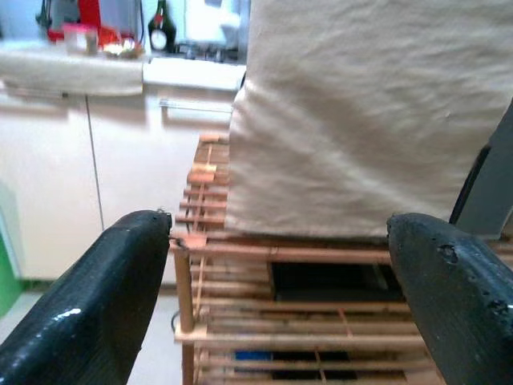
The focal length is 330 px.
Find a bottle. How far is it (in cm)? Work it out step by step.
Pixel: (161, 27)
Opposite edges: (148, 26), (174, 26)
Span in the image = 174 - 148 = 26 px
Physical span ≈ 9.1 cm
Distance from the camera = focal length * physical span / span in the image = 330 * 9.1 / 26 = 115.5 cm
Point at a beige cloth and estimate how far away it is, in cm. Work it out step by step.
Pixel: (371, 102)
Opposite edges: (232, 118), (500, 118)
Span in the image = 500 - 232 = 268 px
Physical span ≈ 33.0 cm
Distance from the camera = focal length * physical span / span in the image = 330 * 33.0 / 268 = 40.6 cm
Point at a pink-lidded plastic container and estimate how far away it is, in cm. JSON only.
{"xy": [81, 36], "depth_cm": 83.0}
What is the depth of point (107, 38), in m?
0.86
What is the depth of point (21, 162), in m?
0.92
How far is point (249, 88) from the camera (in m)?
0.38
